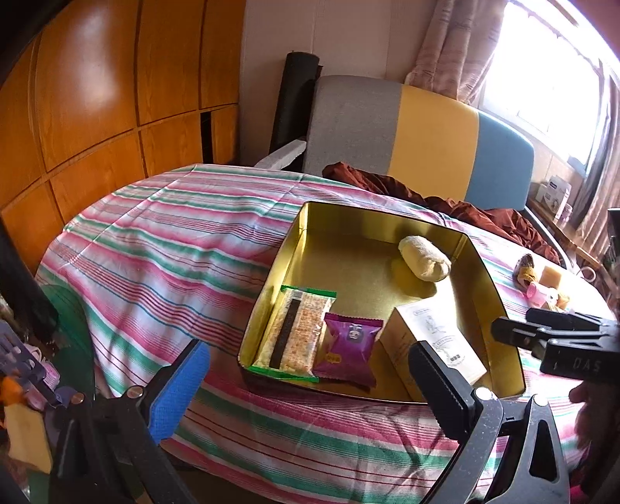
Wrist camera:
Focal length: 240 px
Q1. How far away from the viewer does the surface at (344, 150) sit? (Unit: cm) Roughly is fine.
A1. 95

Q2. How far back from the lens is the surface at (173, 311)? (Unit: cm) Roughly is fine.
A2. 25

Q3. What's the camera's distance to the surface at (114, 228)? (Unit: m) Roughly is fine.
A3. 0.37

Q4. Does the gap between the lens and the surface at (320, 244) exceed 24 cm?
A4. Yes

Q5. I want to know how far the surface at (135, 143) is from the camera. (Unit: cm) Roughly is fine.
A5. 59

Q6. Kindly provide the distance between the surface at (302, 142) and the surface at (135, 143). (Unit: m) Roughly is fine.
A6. 0.71

